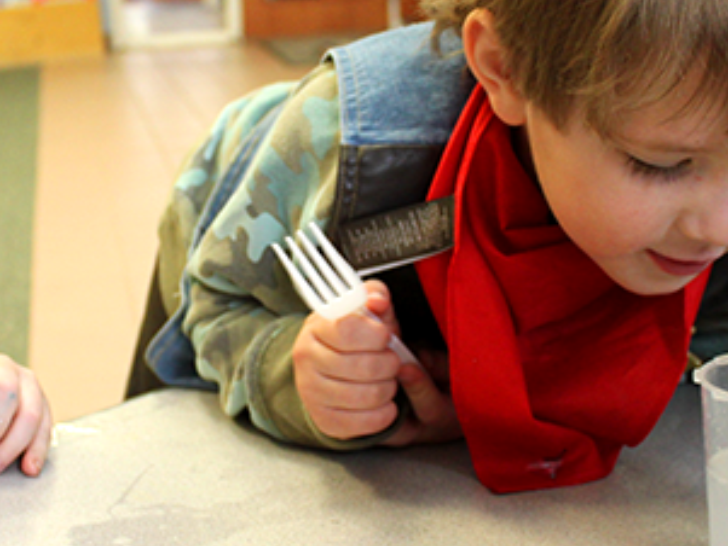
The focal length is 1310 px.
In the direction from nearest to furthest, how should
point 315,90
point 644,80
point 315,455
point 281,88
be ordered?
point 644,80, point 315,455, point 315,90, point 281,88

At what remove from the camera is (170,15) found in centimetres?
766

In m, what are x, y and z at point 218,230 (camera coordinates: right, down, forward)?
(-0.10, -0.03, 0.93)

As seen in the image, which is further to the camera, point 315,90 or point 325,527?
point 315,90

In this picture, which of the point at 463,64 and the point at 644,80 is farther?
the point at 463,64

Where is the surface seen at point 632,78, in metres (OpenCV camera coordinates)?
(0.13, -0.09, 0.65)

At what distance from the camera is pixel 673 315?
79 cm

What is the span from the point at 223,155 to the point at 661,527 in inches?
21.6

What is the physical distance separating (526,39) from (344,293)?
0.18m

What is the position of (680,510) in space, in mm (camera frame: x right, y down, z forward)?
(164, 124, 703)

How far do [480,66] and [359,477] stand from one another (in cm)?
25

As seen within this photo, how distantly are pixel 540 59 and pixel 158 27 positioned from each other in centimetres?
700

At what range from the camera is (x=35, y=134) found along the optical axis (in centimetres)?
425

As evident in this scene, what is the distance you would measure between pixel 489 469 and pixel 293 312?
0.24 metres

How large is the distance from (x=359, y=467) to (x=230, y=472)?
0.08 metres

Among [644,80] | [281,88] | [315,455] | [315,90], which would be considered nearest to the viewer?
[644,80]

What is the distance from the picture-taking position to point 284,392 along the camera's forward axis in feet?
2.64

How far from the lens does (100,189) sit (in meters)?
3.35

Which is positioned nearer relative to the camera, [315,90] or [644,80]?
[644,80]

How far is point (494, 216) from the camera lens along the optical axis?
79 centimetres

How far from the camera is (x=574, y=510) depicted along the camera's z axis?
0.70 meters

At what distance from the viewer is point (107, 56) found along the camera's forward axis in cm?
668

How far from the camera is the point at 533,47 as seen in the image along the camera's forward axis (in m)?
0.70
